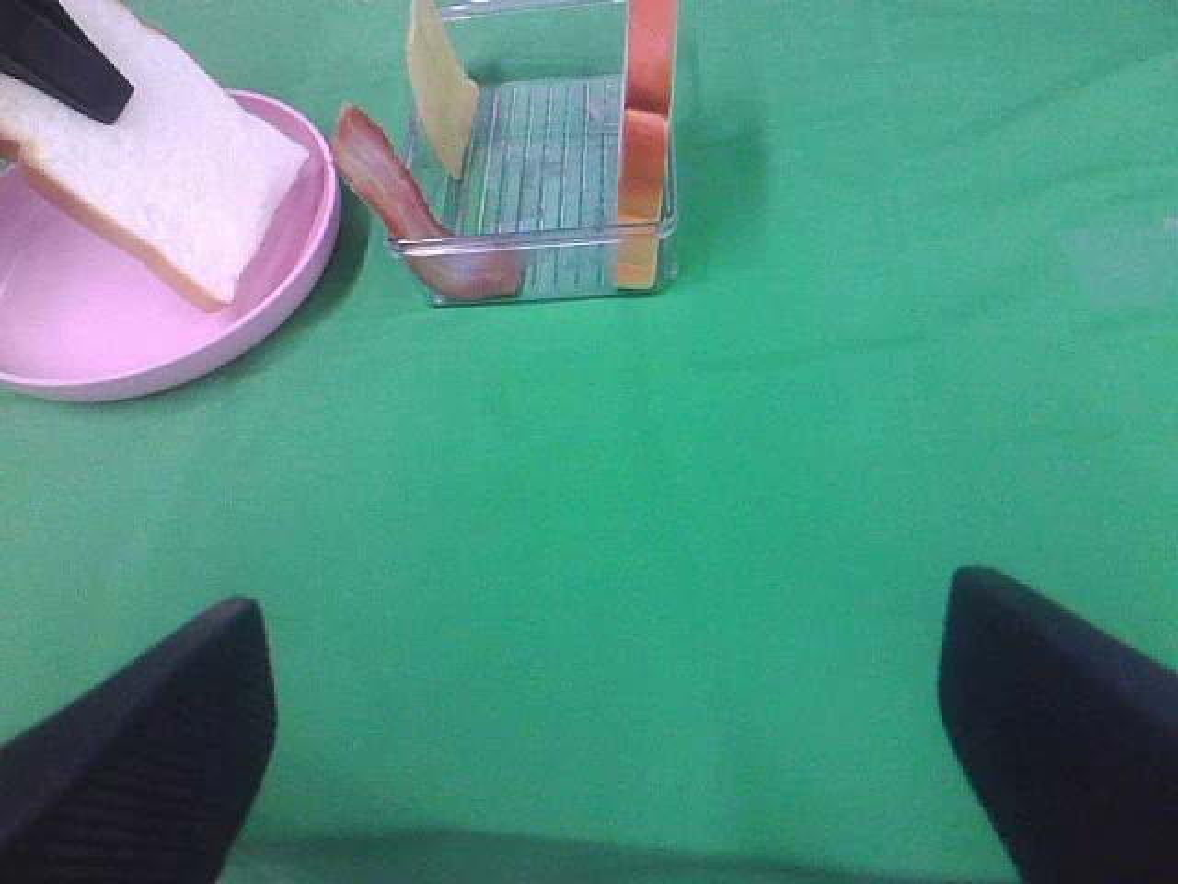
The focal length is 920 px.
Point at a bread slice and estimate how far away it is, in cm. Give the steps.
Pixel: (181, 183)
Opposite edges: (86, 226), (204, 72)
Apparent span = √((204 - 86)² + (226 - 72)²) = 194 px
Actual span ≈ 9.2 cm
Depth = focal length × actual span / apparent span = 920 × 9.2 / 194 = 43.6 cm
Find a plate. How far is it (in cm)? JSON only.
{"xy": [96, 330], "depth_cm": 45.3}
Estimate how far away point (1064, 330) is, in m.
0.388
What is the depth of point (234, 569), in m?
0.375
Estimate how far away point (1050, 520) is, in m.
0.341
